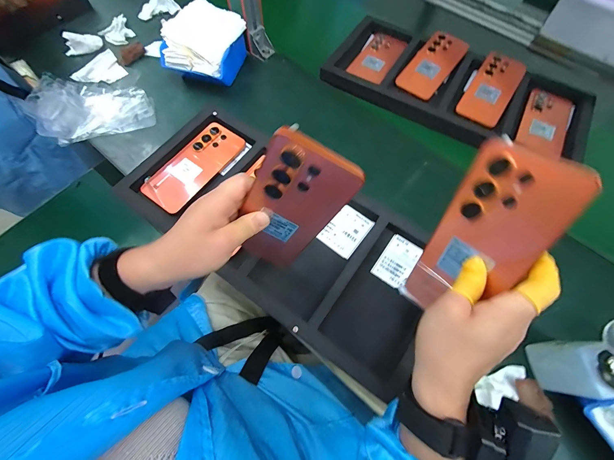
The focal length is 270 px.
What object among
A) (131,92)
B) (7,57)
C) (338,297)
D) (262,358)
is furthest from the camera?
(7,57)

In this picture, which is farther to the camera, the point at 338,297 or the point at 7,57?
the point at 7,57

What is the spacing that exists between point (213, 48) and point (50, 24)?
444 mm

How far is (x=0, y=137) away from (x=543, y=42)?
1305 mm

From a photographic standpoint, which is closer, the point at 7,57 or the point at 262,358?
the point at 262,358

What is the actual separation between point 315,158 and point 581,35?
2.886 feet

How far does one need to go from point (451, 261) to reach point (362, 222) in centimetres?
17.1

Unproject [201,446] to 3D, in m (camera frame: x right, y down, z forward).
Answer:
(-0.077, 0.157, 0.199)

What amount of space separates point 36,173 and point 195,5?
66.0 cm

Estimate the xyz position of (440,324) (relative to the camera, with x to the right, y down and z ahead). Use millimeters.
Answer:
(105, 75, 216)

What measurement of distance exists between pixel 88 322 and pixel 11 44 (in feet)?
2.425

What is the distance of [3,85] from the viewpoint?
0.672 meters

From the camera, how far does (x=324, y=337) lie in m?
0.370

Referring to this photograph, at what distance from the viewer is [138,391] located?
200 mm

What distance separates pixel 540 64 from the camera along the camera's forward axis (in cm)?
60.9

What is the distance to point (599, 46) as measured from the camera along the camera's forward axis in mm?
638

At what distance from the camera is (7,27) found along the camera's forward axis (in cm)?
58.0

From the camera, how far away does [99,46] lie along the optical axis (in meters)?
0.588

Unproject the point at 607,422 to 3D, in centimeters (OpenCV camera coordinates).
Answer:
(32.6, 20.9, 29.8)

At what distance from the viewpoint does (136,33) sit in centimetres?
62.2

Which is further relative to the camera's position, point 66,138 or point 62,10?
point 62,10

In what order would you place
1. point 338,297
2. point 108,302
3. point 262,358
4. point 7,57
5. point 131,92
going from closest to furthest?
1. point 108,302
2. point 338,297
3. point 262,358
4. point 131,92
5. point 7,57

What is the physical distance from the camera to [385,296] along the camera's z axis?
377 mm
